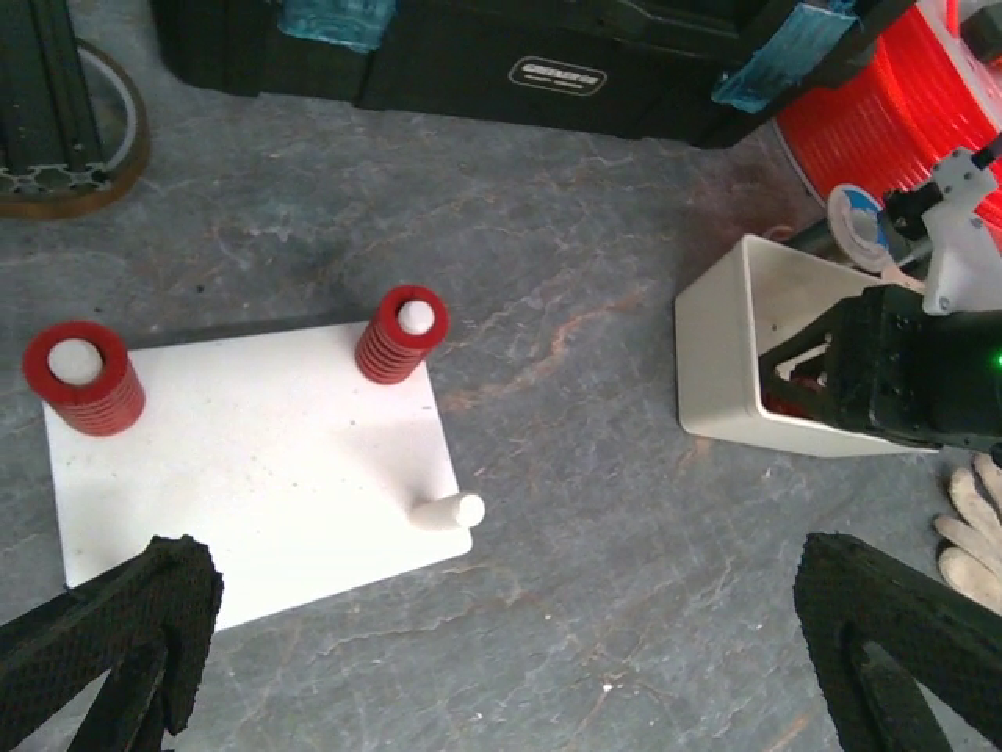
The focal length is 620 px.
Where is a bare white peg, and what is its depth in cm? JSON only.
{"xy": [446, 511], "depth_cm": 24.2}
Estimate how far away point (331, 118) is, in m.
0.34
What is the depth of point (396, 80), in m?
0.33
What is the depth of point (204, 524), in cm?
24.7
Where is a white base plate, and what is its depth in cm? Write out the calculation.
Location: (266, 470)
Edge pixels: (56, 507), (447, 453)
Size in pixels = √((447 - 56)² + (507 - 453)²) = 395 px
Physical size ≈ 15.8 cm
Depth = focal length × physical size / size in pixels = 620 × 15.8 / 395 = 24.8 cm
